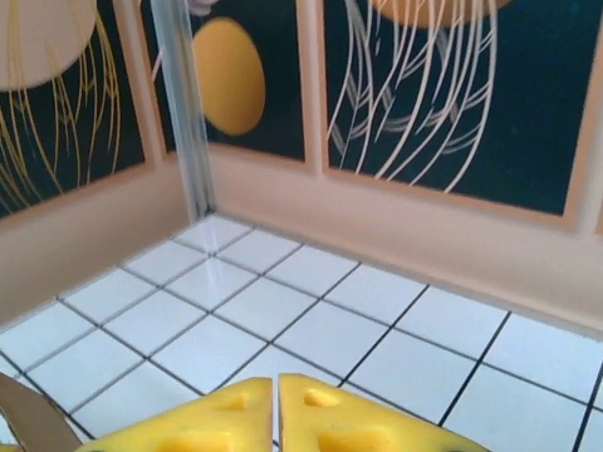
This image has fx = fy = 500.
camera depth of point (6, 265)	0.66 metres
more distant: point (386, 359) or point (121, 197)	Point (121, 197)
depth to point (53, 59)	0.65 metres
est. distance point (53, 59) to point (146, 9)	0.17 metres
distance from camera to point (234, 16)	0.72 metres
